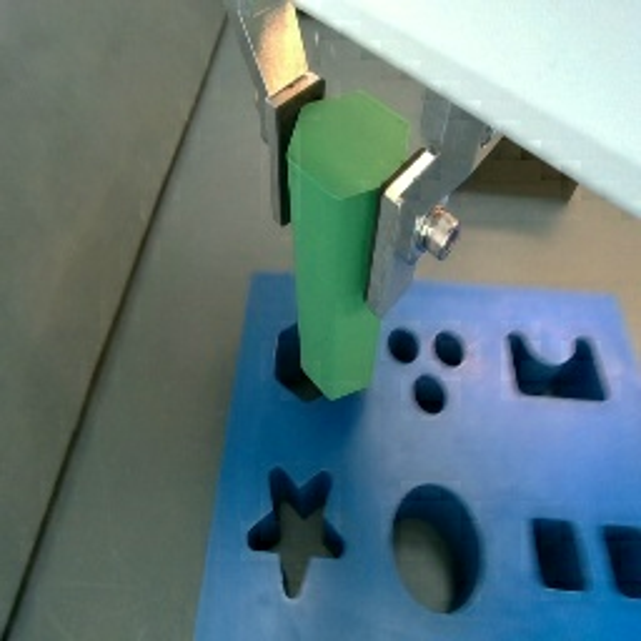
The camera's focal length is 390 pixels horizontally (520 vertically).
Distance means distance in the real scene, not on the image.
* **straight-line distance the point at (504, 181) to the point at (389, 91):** 0.152 m
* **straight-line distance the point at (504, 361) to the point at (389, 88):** 0.293 m
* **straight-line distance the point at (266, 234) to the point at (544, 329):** 0.215 m
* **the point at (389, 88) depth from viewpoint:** 0.427 m
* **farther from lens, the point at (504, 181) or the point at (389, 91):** the point at (389, 91)
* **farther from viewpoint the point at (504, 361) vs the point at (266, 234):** the point at (266, 234)
